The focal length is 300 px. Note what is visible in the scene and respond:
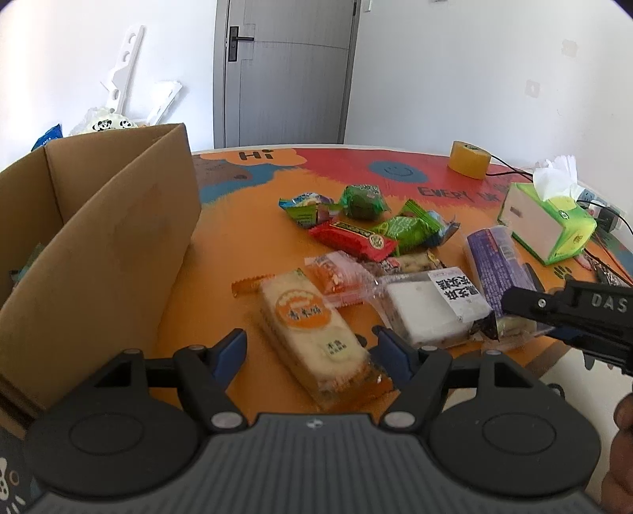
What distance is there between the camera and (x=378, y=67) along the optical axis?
1306 mm

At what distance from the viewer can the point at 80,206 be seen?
20.1 centimetres

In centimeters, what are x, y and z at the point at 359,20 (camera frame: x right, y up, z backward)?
(28.6, 151.6, -134.7)

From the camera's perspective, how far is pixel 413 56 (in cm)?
103.1

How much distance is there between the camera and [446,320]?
16.0 centimetres

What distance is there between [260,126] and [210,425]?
6.179 feet

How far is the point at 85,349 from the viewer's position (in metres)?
0.07

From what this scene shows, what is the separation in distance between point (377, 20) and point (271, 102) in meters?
0.82

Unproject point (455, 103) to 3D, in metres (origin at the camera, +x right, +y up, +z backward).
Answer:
(0.531, 0.600, -0.890)

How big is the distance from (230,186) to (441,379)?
1.021 feet

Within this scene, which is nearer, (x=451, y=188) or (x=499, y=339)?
(x=499, y=339)

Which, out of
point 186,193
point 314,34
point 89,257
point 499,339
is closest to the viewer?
point 89,257

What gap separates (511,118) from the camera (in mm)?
677

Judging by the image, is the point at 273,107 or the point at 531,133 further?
the point at 273,107

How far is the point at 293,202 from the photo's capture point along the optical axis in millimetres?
264

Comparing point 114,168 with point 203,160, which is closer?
point 114,168

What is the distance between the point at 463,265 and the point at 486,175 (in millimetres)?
373

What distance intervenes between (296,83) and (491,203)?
161.3 cm

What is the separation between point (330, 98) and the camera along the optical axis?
5.561 feet

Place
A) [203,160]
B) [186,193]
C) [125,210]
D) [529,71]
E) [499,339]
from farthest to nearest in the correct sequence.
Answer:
[529,71] > [203,160] > [186,193] > [499,339] > [125,210]

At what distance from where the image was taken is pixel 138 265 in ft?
0.40

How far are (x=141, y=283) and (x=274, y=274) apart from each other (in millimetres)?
104

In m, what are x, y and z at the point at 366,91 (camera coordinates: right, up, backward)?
(0.309, 1.006, -1.483)
